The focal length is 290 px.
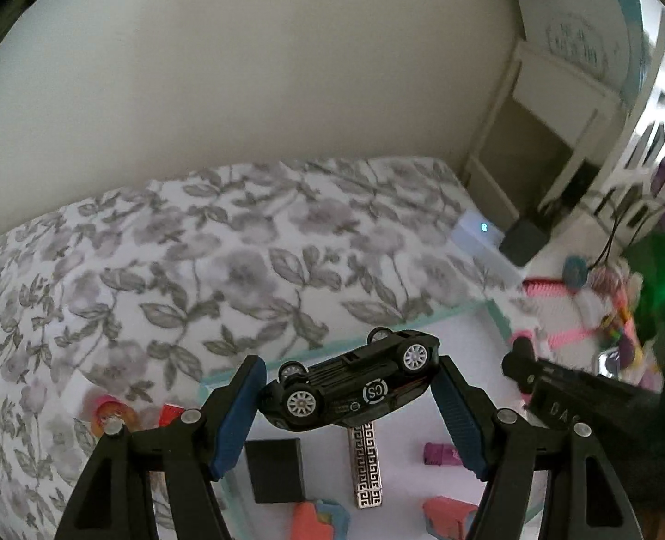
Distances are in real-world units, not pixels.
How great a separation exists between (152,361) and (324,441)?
0.18 m

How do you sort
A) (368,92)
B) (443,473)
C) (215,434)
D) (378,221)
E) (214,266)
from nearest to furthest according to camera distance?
(215,434), (443,473), (214,266), (378,221), (368,92)

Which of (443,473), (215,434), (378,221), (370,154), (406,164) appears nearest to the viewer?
(215,434)

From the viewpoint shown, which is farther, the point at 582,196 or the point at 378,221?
the point at 378,221

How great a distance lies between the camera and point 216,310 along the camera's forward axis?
10.24 inches

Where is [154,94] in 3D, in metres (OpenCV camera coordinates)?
(-0.260, -0.258, 0.293)

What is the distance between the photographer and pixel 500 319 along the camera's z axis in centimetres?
25.7

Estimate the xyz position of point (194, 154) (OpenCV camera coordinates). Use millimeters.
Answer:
(-221, -188, 391)

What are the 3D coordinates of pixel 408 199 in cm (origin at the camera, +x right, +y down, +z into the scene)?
(10.6, -10.0, 38.2)

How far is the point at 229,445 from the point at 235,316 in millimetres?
201

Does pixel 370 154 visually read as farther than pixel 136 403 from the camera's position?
Yes

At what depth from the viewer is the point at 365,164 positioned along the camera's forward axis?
1.383ft

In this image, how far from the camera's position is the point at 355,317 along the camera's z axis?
10.74 inches

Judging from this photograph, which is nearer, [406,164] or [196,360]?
[196,360]

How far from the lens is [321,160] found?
1.355 feet

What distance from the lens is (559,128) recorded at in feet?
0.92

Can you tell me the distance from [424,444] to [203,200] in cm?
37.7

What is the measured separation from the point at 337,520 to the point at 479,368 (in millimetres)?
198

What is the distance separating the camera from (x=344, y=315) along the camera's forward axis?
27.3cm

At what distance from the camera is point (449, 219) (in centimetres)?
37.2

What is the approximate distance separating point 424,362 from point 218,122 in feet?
1.40

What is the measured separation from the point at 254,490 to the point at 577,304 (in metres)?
0.50

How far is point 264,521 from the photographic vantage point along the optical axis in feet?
0.50
